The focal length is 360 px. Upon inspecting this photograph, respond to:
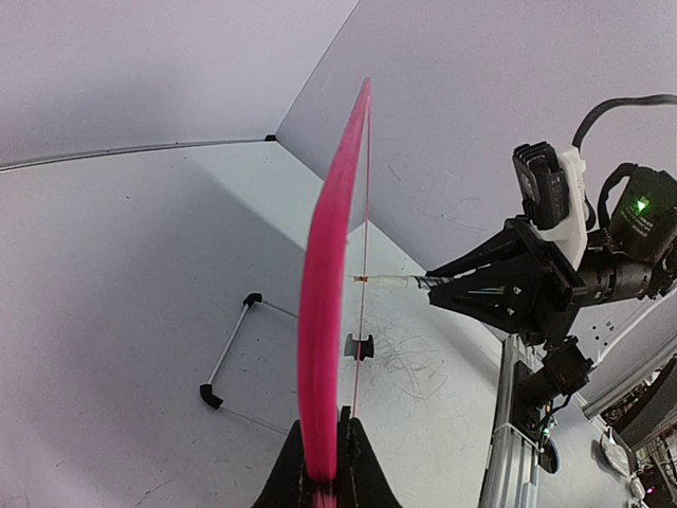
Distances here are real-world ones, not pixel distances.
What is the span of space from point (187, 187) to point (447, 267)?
0.415 m

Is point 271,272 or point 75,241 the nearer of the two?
point 75,241

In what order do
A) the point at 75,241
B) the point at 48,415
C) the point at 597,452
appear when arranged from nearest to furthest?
the point at 48,415
the point at 75,241
the point at 597,452

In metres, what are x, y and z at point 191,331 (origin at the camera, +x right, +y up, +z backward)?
(-0.141, -0.087, -0.346)

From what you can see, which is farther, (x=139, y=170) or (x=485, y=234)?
(x=485, y=234)

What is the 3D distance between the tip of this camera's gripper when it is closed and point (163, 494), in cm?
22.2

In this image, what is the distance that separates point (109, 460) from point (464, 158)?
0.747 metres

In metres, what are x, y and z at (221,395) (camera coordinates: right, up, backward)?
(-0.102, -0.139, -0.310)

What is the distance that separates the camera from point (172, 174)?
0.525m

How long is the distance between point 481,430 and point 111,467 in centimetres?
48.3

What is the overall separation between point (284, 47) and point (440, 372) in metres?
0.670

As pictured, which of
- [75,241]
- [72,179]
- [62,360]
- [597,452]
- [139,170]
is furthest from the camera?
[597,452]

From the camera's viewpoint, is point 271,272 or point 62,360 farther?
point 271,272

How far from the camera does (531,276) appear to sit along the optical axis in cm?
22.4

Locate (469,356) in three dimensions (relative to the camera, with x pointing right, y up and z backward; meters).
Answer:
(0.253, -0.196, -0.599)

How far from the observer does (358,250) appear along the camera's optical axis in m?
0.661

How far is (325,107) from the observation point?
2.635ft

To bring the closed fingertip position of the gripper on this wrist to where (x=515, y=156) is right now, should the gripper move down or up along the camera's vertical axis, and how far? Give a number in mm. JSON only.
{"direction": "up", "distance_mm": 112}

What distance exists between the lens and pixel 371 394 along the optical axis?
1.352 ft

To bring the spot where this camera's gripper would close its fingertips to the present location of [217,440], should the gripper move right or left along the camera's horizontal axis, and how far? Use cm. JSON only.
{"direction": "left", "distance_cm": 9.8}

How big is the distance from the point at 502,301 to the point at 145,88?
56.4cm

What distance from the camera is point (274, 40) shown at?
2.036 feet

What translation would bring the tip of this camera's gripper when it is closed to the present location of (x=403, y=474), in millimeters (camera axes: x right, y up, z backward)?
(82, -199, -245)

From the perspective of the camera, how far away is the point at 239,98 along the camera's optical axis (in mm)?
680

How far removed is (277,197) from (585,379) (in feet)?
2.062

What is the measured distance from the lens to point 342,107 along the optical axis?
2.578 ft

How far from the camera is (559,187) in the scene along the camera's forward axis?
0.193m
